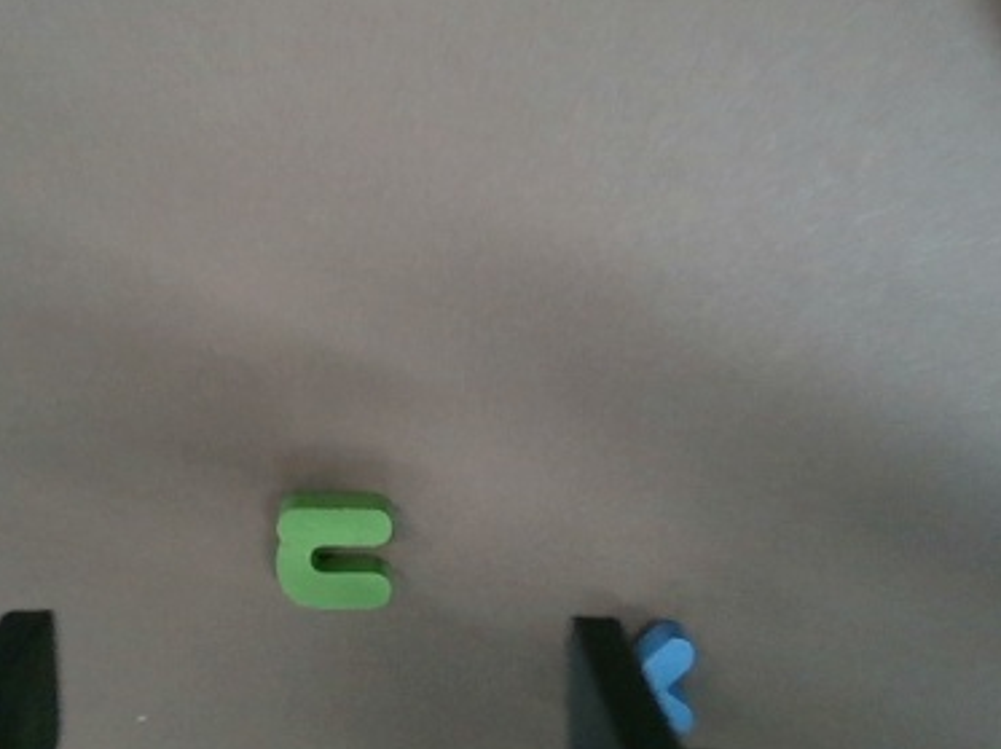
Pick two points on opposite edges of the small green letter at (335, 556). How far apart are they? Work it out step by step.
Real size ≈ 2.5 cm
Opposite edges: (335, 492), (335, 608)
Apparent size = 608 - 492 = 116 px
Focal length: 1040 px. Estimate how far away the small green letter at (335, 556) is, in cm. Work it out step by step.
Depth = focal length · real size / apparent size = 1040 · 2.5 / 116 = 22.4 cm
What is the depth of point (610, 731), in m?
0.124
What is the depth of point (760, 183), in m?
0.211
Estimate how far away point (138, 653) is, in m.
0.231
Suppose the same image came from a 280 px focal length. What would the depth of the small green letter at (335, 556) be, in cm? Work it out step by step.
Depth = focal length · real size / apparent size = 280 · 2.5 / 116 = 6.0 cm
